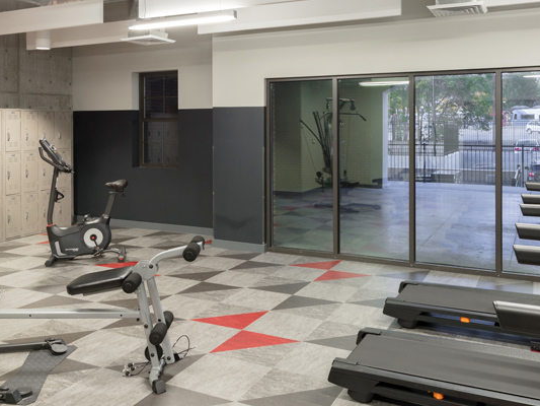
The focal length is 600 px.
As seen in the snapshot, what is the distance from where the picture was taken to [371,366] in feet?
11.4

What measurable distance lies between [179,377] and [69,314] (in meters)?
0.78

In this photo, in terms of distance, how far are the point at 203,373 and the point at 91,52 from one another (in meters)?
6.98

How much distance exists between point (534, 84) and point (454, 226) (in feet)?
5.41

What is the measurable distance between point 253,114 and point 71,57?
3.90 meters

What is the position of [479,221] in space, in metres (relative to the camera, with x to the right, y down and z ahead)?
(2.23, 0.20, 6.48)

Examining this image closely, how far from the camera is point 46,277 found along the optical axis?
20.6 ft

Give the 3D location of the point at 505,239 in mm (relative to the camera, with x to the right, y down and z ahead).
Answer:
(2438, 374, 6335)

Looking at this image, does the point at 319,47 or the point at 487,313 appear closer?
the point at 487,313

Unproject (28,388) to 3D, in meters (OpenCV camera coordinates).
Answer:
(-1.43, 1.09, 3.51)

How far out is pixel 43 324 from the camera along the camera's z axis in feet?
15.6

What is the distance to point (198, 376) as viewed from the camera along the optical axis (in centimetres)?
377

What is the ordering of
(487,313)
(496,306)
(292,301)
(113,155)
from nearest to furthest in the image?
(496,306), (487,313), (292,301), (113,155)

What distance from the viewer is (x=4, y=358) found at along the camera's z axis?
4.00 metres

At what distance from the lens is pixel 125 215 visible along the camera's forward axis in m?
9.42

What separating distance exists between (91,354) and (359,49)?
445 cm

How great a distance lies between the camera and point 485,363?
358 centimetres

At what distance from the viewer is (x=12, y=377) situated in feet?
12.2

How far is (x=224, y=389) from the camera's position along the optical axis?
3.58 metres

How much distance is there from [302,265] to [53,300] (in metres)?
2.77

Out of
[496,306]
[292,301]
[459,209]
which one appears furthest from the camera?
[459,209]

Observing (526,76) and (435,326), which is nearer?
(435,326)

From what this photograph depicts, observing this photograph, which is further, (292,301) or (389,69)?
(389,69)
